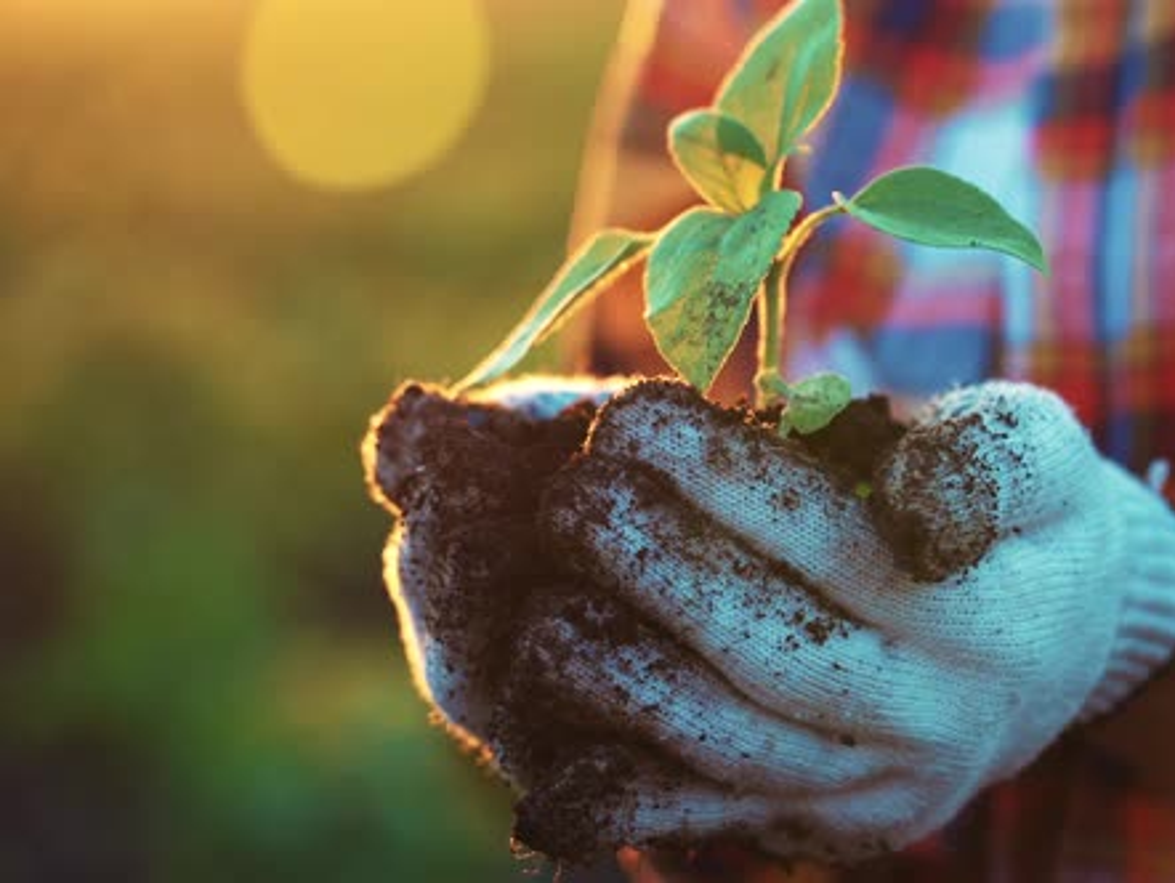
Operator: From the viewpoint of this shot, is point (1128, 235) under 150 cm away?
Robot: Yes
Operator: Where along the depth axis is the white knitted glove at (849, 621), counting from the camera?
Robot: 48.3 cm
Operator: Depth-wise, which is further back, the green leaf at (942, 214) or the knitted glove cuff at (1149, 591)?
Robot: The knitted glove cuff
